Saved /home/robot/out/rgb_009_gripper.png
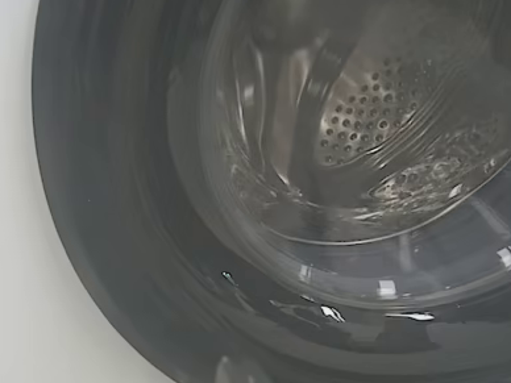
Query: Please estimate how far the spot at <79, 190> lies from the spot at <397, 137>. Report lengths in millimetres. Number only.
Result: 230
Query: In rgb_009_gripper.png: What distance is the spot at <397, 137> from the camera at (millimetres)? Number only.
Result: 489
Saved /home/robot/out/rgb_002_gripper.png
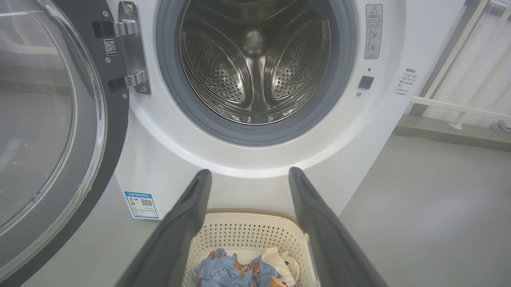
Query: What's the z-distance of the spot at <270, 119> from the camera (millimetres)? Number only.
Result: 417
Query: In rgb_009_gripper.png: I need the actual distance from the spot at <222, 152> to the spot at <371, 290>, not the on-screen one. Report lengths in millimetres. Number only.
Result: 156
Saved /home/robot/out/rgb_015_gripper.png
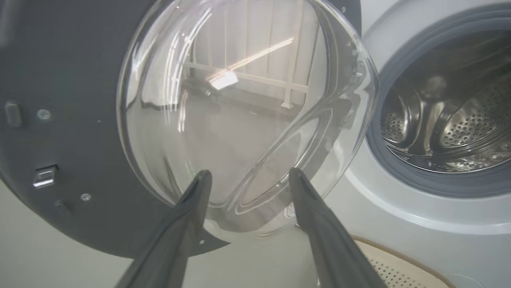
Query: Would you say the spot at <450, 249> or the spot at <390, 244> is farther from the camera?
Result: spot at <390, 244>
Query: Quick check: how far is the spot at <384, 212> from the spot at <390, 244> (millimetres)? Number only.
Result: 102
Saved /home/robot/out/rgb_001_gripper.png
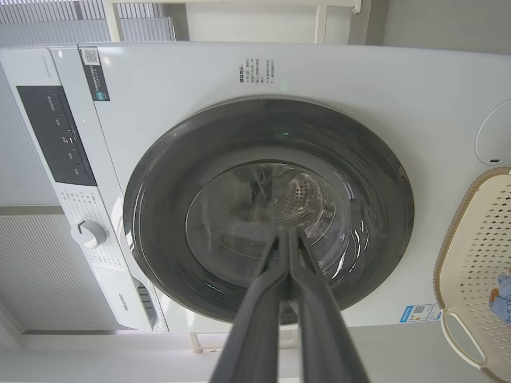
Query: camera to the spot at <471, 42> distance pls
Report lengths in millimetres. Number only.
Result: 513
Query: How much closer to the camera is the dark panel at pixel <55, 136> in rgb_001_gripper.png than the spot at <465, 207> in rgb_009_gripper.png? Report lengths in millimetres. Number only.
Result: 108
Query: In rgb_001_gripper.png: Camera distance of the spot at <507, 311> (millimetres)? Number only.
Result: 339
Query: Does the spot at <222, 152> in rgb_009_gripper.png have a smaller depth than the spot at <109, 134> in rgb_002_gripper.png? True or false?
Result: false
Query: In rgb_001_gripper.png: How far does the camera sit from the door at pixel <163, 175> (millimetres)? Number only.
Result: 375
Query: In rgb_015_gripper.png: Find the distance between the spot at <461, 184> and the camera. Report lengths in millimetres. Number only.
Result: 365
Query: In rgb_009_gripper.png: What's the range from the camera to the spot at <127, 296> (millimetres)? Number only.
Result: 409
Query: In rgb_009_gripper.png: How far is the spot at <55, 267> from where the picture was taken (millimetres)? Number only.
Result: 415
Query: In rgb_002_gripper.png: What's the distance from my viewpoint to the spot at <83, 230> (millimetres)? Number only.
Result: 503
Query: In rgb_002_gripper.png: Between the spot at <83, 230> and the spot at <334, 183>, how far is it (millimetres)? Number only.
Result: 657
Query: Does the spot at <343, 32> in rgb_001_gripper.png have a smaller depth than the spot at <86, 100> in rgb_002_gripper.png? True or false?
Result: false
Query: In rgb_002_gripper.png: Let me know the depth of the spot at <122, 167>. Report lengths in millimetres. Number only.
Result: 426
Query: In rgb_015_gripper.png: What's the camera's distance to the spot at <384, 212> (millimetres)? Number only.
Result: 453
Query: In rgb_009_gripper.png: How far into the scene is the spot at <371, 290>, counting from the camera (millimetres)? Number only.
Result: 498
